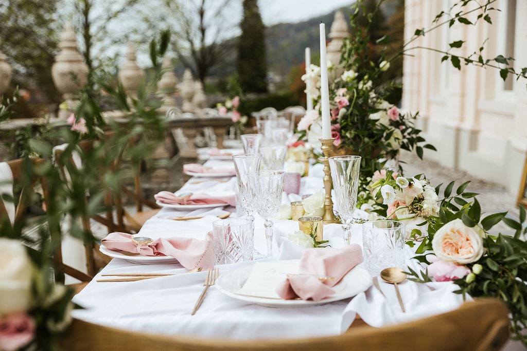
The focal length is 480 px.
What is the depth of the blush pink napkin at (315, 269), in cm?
102.1
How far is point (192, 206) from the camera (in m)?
1.820
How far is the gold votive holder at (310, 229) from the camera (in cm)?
130.5
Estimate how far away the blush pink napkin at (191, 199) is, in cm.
186.2
